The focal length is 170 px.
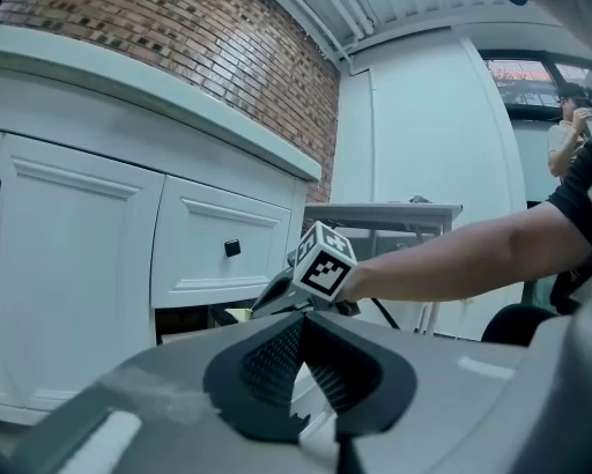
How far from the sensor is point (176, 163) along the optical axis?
0.794 ft

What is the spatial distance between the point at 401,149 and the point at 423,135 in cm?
18.7

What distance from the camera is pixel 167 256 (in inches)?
9.94

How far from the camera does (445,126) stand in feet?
2.69

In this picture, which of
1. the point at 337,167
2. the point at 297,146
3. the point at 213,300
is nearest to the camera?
the point at 213,300

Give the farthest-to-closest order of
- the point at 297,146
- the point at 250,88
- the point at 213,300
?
the point at 297,146 → the point at 250,88 → the point at 213,300

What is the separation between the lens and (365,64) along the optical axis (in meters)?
1.13

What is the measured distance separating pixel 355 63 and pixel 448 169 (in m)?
1.40

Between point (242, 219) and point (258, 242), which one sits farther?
point (258, 242)

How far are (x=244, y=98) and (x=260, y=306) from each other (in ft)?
3.15

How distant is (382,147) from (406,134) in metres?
0.20

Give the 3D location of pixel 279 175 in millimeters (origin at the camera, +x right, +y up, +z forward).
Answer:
(-41, 150, 404)

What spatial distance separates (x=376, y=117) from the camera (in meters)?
1.11

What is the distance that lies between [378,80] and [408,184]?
100.6 centimetres

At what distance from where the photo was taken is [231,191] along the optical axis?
0.33m

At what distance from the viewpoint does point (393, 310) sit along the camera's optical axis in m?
0.63

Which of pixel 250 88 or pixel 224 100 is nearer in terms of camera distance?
pixel 224 100

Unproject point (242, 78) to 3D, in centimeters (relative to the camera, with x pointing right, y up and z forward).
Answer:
(-28.5, 83.1, 68.2)

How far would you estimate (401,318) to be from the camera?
61.0 cm

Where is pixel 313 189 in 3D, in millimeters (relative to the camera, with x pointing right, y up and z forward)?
(128, 339, 1199)

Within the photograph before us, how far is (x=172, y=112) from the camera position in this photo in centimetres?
20.5

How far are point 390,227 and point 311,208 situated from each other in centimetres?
44.2
